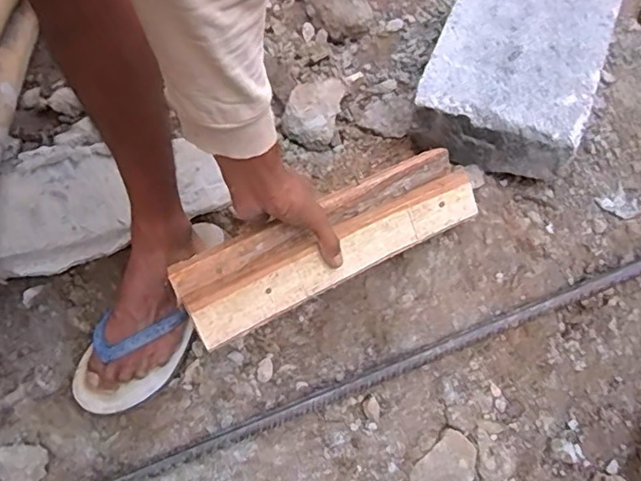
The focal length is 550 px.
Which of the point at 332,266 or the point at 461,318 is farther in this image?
the point at 461,318

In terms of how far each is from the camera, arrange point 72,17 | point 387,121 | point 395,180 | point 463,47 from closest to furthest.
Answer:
1. point 72,17
2. point 395,180
3. point 463,47
4. point 387,121

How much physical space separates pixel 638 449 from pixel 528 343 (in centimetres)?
15.7

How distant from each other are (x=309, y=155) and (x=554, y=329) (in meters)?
0.395

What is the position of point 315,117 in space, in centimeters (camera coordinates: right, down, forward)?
(-0.8, -17.5, 78.8)

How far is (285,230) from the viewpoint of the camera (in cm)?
59.4

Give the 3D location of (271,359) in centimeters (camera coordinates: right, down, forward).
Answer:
(-6.1, 14.7, 68.4)

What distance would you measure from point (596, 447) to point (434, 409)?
18.4cm

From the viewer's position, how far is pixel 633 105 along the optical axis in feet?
2.569

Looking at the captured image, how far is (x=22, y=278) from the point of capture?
2.400 ft

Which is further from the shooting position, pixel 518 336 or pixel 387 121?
pixel 387 121

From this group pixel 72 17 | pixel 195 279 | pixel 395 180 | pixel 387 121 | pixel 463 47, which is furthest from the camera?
pixel 387 121

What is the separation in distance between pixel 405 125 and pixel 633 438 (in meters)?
0.483

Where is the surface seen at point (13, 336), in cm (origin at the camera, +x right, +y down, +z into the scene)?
(-39.3, 12.2, 70.9)

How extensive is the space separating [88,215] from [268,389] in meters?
0.332

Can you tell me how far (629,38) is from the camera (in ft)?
2.694

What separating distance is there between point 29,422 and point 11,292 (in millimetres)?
175

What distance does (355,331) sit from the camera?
2.206 ft

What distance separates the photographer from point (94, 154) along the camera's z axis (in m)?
0.768

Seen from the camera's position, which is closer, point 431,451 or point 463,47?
point 431,451

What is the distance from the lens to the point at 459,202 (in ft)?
2.109

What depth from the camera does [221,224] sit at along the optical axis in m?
0.763

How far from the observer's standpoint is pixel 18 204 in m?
0.733
